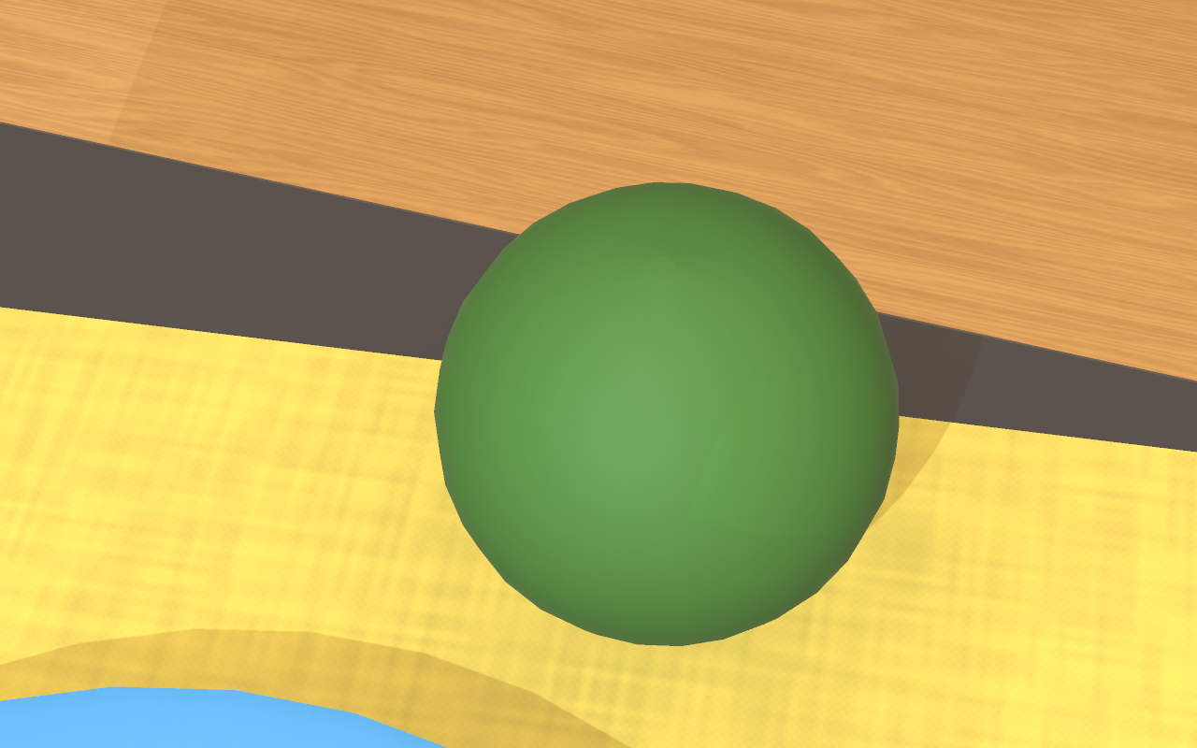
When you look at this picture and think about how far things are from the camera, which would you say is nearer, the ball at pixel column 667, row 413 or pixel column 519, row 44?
The ball at pixel column 667, row 413
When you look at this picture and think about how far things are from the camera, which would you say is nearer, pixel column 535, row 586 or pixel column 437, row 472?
Pixel column 535, row 586
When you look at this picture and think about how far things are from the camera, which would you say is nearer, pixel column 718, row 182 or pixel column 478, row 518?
Pixel column 478, row 518
